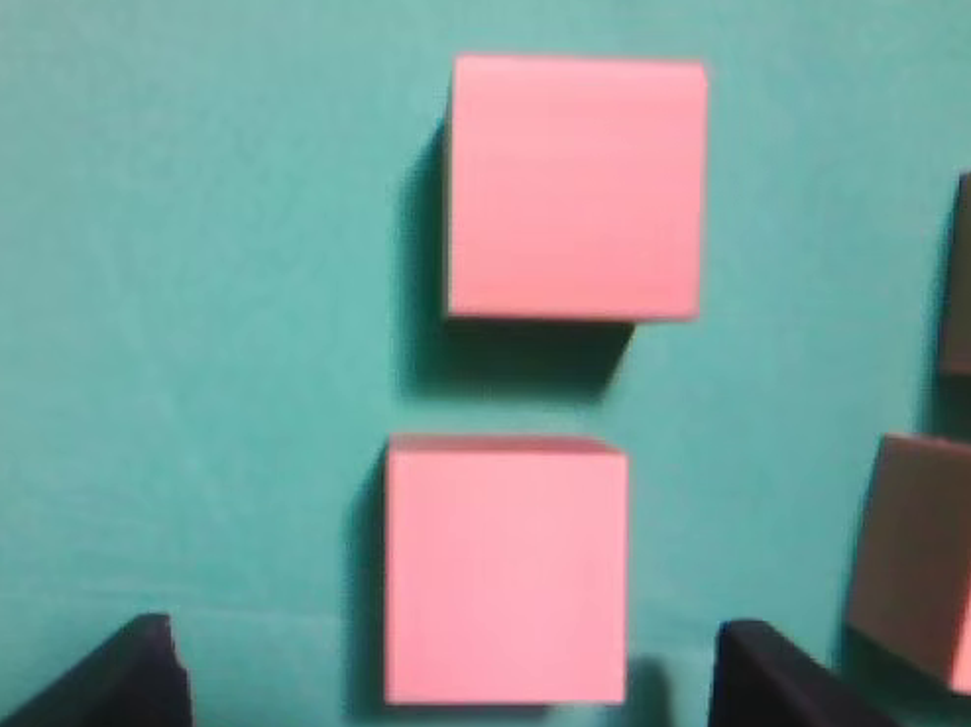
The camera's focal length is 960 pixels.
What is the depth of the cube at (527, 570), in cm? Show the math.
Real size ≈ 3.0 cm
Endpoints: (382, 570), (628, 570)
Size in the image = 628 - 382 = 246 px
Distance = focal length × real size / size in the image = 960 × 3.0 / 246 = 11.7 cm
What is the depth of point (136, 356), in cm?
14.3
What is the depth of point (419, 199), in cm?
14.3
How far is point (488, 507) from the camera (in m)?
0.12
